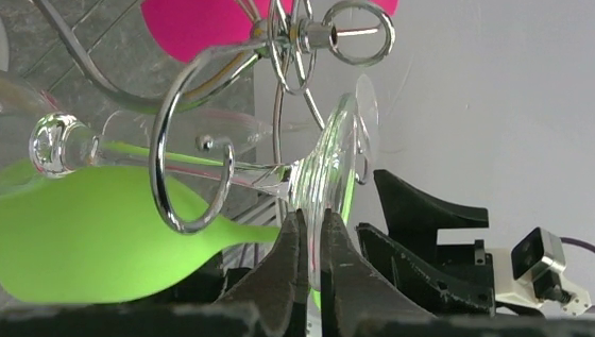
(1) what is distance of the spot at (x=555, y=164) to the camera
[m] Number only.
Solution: 0.714
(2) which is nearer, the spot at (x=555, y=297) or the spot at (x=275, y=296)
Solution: spot at (x=275, y=296)
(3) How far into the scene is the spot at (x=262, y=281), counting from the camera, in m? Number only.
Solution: 0.088
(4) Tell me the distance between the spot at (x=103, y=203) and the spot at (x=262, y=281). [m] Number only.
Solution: 0.175
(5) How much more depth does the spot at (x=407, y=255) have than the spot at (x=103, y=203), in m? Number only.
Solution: 0.134
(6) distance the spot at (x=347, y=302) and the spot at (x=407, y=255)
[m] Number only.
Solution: 0.311
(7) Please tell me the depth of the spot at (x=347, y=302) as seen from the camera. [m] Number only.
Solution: 0.076
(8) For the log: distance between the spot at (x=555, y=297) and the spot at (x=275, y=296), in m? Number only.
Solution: 0.376
